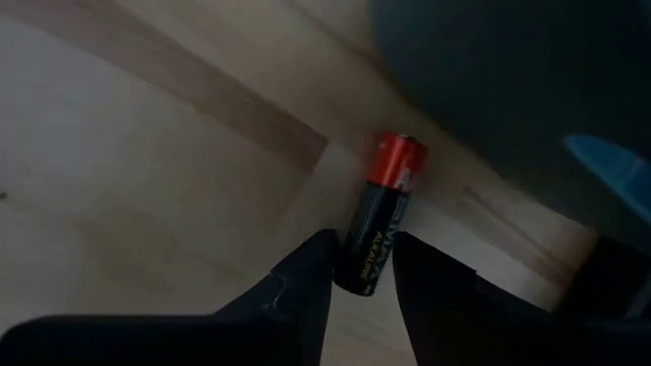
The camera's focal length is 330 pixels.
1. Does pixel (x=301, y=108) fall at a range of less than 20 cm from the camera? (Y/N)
Y
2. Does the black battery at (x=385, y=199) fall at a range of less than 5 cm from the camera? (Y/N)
N
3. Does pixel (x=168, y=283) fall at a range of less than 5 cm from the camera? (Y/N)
N
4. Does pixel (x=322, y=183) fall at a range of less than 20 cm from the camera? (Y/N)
Y
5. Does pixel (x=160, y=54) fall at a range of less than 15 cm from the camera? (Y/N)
Y
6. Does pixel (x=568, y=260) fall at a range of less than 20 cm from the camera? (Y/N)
Y
